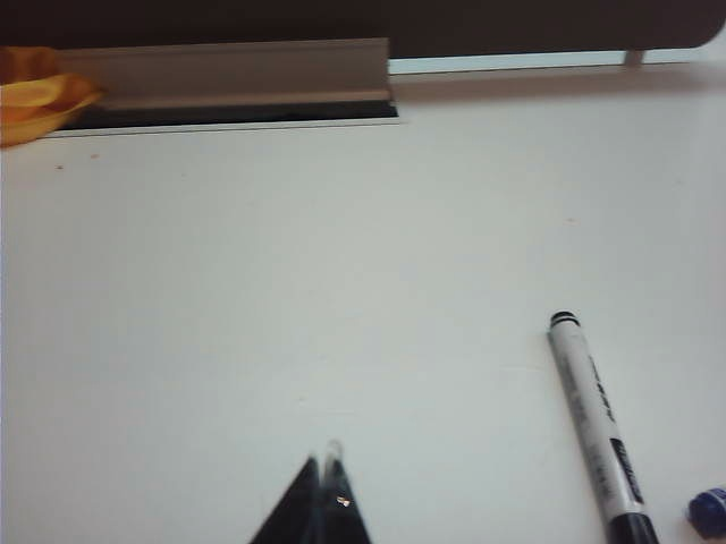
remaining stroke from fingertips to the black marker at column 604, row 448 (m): 0.088
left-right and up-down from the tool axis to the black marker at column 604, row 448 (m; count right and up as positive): 0.103, -0.087
